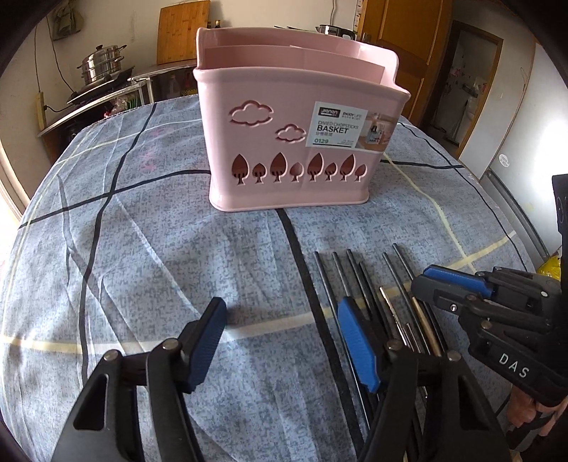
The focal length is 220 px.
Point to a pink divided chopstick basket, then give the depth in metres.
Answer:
[294, 141], 0.134 metres

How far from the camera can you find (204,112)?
4.28 inches

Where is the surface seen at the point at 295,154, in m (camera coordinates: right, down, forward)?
(0.010, -0.063, 0.143)

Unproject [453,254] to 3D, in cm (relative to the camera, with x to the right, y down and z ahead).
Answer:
(16.6, 1.0, 16.1)

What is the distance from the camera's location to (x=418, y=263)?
0.153 metres

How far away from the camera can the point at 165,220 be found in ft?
0.511

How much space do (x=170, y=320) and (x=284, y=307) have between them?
0.069m

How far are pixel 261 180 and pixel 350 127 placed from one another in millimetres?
76

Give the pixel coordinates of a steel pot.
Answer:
(101, 65)

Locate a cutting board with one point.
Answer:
[183,30]

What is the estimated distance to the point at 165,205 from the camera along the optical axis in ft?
0.540

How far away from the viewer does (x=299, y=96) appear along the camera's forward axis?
0.106 metres

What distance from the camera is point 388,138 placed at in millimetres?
139

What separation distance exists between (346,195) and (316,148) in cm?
5.8

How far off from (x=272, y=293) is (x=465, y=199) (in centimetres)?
29.3

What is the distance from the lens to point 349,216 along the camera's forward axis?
0.174 meters

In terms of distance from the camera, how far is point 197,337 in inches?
3.08

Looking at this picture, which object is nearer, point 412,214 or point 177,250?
point 177,250

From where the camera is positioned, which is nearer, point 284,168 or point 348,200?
point 284,168
